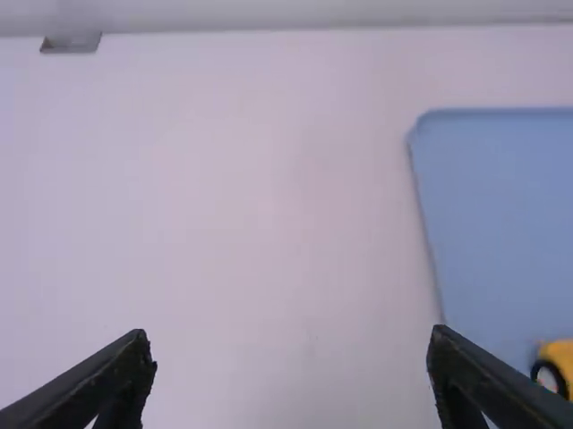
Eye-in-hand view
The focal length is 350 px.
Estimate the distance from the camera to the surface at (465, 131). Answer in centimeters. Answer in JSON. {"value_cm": 32.6}
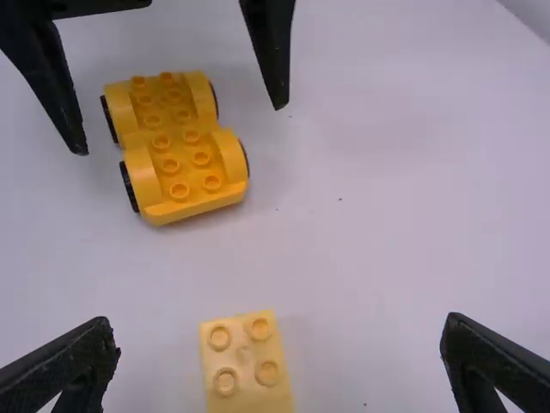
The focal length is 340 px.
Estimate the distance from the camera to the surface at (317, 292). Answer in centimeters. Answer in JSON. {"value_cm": 17.1}
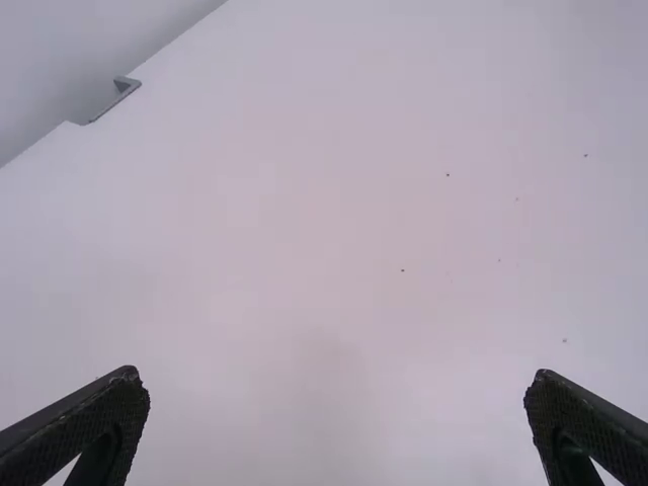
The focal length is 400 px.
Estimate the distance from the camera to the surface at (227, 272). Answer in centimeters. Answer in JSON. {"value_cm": 21.3}
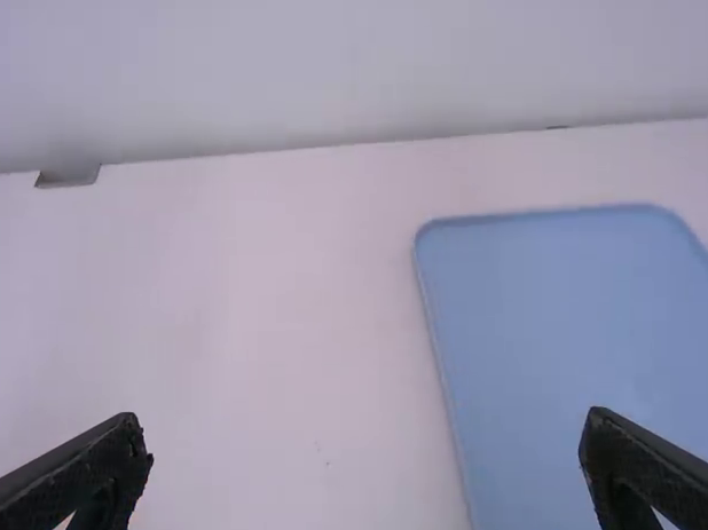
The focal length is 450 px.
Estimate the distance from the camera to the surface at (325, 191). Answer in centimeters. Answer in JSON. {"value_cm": 47.5}
